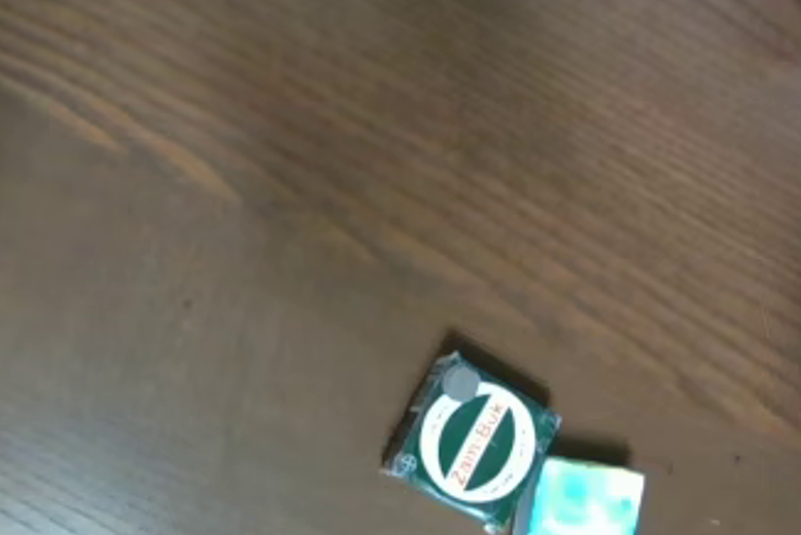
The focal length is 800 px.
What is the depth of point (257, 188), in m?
0.391
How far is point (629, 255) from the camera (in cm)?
41.3
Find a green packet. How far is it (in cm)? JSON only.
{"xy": [469, 445], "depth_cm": 37.7}
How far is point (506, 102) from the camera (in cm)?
40.6
